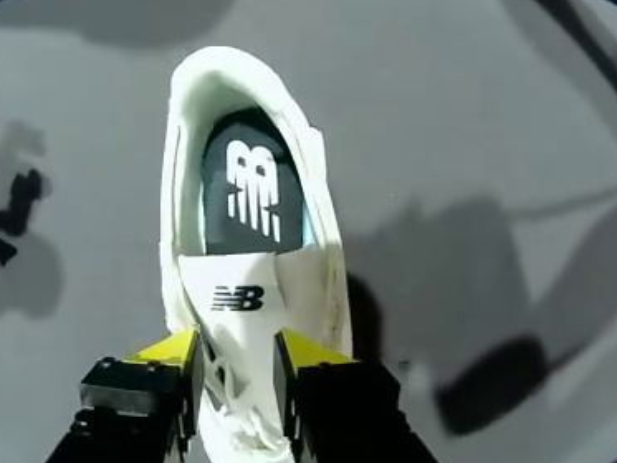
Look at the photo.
distance the point at (9, 161) and the point at (392, 161)
Answer in mm. 336
Which is the more distant of the point at (9, 161) and the point at (100, 381)? point at (9, 161)
Tell me the distance from the viewpoint to the point at (93, 164). Answer in mm. 235
Let me know the depth of the point at (32, 237). Answer in mm. 228
What depth would a depth sensor at the camera report for the point at (392, 161) (mm)? 245
i need the depth for the point at (22, 23)
Answer in mm. 240
Quick one: depth of the point at (377, 169) (mm)? 244
